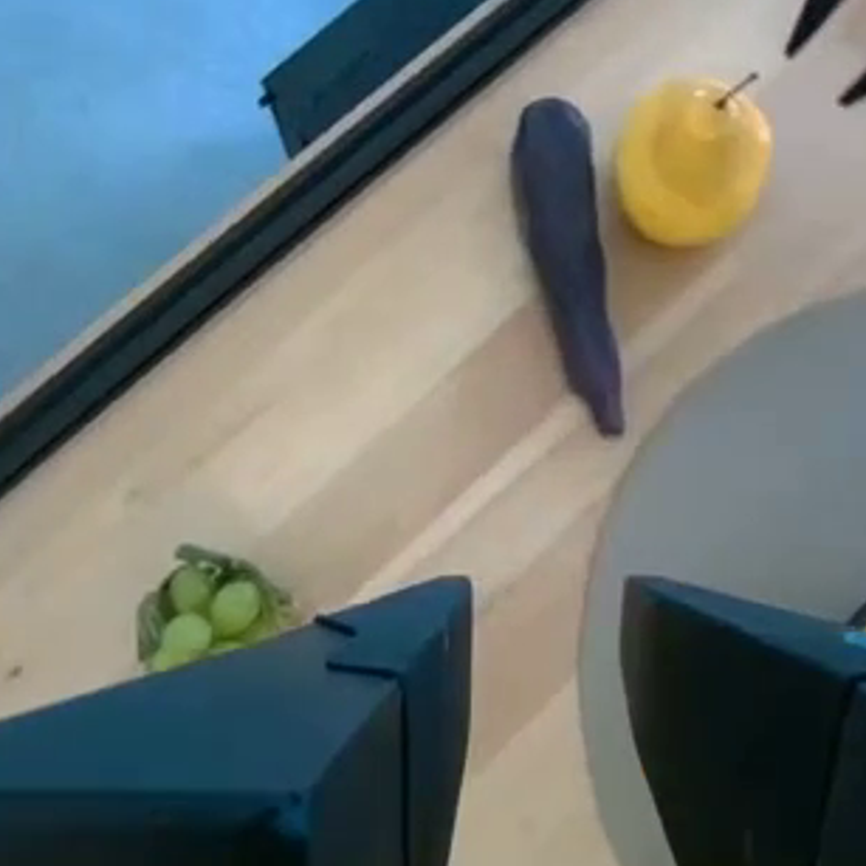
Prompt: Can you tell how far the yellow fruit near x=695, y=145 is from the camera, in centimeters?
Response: The yellow fruit near x=695, y=145 sits about 39.1 centimeters away.

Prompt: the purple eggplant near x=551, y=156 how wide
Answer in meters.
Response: Around 0.033 meters, I'd say.

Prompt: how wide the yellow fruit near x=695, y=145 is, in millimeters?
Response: I'd put it at 68 millimeters.

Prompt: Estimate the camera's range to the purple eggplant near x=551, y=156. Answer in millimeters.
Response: The purple eggplant near x=551, y=156 sits about 431 millimeters away.

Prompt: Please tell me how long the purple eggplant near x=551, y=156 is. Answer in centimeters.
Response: Around 14.5 centimeters, longest side.

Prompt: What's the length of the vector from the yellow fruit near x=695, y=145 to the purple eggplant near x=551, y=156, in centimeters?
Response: Straight line: 7.1 centimeters.

